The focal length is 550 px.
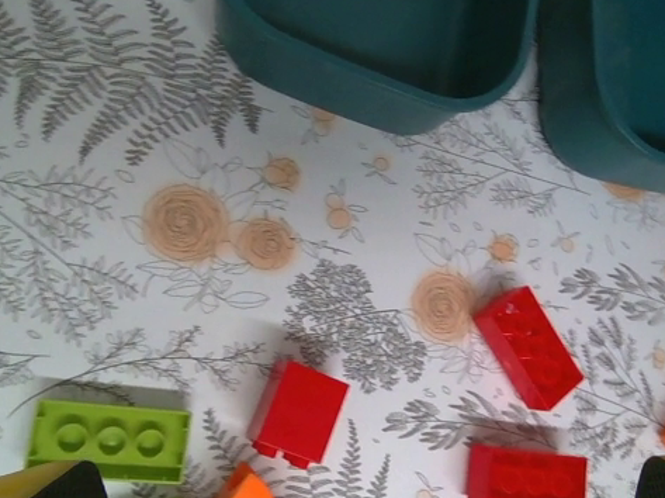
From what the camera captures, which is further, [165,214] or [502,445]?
[502,445]

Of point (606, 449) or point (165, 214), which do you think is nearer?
point (165, 214)

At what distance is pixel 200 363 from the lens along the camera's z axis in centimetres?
26.5

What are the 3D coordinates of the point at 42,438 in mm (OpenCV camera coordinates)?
(-122, 80, 231)

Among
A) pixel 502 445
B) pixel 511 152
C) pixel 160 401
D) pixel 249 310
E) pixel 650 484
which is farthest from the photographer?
pixel 511 152

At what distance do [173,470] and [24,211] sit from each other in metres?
0.136

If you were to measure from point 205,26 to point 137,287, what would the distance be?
144mm

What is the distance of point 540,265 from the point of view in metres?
0.332

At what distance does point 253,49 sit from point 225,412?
0.562 feet

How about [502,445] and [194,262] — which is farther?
[502,445]

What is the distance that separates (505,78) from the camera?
10.68 inches

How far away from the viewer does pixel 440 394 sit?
29.6 centimetres

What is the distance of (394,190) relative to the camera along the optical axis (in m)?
0.314

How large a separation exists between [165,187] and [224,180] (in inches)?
1.15

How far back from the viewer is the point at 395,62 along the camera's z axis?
32.6 cm

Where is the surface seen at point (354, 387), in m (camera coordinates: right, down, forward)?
(0.012, 0.073, 0.283)

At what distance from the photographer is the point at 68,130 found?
0.887ft

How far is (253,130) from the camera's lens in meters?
0.297

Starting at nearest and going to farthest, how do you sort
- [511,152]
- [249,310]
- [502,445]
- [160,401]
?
[160,401]
[249,310]
[502,445]
[511,152]

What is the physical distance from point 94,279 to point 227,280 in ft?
0.199

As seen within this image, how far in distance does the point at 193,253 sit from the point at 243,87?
9.4 cm

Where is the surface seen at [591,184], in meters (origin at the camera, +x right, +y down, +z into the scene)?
(0.172, -0.042, 0.357)

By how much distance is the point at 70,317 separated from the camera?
0.830 feet
